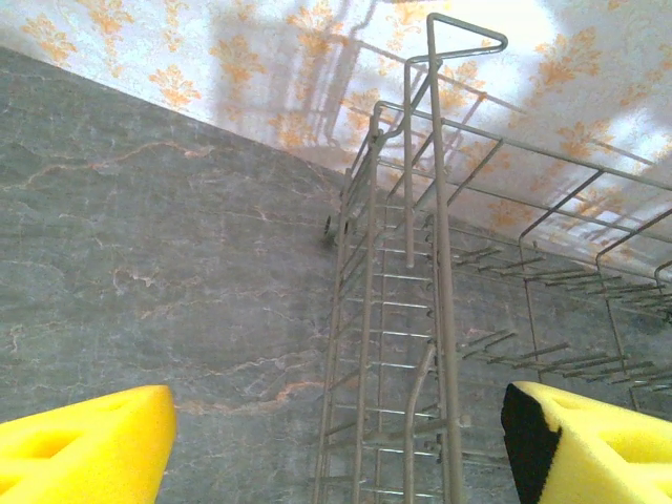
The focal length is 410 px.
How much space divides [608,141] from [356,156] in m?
0.260

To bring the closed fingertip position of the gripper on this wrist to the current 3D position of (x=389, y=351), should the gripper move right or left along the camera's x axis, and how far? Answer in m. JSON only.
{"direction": "right", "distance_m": 0.057}

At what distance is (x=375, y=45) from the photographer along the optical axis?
38.3 centimetres

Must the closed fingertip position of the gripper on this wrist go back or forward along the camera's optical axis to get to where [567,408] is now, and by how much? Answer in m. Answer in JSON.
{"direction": "back", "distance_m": 0.018}

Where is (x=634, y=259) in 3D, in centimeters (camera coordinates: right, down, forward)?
(39.3, 0.9, 52.9)

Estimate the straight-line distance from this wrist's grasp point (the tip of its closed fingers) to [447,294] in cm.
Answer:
9.2

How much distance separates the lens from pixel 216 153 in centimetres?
48.2

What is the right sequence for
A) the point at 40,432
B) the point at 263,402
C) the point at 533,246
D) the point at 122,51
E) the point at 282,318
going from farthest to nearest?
the point at 533,246 > the point at 122,51 > the point at 282,318 > the point at 263,402 > the point at 40,432

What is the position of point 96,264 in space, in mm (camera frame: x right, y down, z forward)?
(-218, 10, 381)

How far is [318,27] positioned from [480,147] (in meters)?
0.208

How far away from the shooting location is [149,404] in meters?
0.084

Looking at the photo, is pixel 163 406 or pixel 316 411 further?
pixel 316 411

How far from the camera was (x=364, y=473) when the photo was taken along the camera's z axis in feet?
1.161

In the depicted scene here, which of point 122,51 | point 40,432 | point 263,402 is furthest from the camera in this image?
point 122,51

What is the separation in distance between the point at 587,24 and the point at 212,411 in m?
0.441

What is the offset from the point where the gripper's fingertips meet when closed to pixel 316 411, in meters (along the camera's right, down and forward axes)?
(-0.014, 0.107, 0.275)

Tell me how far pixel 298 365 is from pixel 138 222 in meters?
0.215

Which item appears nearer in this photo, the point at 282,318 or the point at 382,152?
the point at 282,318

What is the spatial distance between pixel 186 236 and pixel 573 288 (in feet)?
1.566

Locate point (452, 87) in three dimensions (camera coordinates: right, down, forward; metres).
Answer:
(0.117, -0.160, 0.398)

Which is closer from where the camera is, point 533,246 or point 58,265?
point 58,265

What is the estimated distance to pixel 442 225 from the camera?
18.8 centimetres

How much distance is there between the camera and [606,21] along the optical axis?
32.5 cm

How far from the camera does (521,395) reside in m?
0.084

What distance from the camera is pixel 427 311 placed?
45.1cm

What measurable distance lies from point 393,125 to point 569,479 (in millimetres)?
416

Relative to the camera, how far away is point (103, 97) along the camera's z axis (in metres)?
0.481
